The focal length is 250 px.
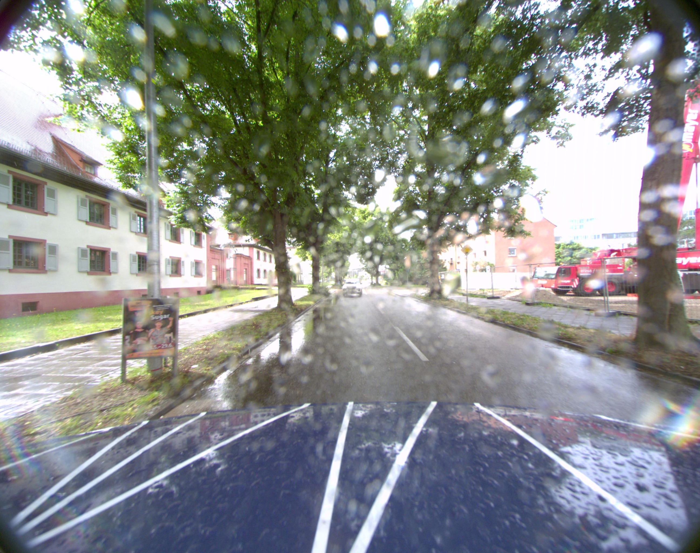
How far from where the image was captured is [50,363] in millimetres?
4827

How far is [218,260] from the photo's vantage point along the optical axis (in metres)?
28.8

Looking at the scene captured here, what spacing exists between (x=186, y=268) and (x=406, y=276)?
34125 millimetres

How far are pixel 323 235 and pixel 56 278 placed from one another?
1546 centimetres

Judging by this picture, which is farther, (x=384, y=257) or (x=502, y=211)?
(x=384, y=257)

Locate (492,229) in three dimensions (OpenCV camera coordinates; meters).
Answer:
(9.61, -3.40, 16.68)

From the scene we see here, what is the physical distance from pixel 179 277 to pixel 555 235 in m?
49.6

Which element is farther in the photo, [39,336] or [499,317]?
[499,317]

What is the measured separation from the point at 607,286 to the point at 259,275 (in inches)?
1597

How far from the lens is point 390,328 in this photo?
801 centimetres

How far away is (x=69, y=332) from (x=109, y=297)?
37.8 ft

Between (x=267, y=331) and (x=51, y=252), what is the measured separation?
45.8ft

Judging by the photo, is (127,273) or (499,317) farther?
(127,273)

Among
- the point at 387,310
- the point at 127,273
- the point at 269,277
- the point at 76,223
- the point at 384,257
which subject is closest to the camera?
the point at 387,310

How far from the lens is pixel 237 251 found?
38.1 meters

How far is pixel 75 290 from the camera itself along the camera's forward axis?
13632 mm

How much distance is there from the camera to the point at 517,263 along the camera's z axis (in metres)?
37.8

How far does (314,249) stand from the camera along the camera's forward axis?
2017 cm

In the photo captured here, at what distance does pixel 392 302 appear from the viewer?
16655 mm

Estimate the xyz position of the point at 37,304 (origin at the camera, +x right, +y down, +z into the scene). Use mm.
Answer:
(-15192, 1206, 11910)

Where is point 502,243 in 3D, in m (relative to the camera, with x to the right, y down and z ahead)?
(23.20, -5.43, 37.74)

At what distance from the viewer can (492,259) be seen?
38691mm

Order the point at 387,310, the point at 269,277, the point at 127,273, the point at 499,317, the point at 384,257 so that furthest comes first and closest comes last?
the point at 384,257 → the point at 269,277 → the point at 127,273 → the point at 387,310 → the point at 499,317
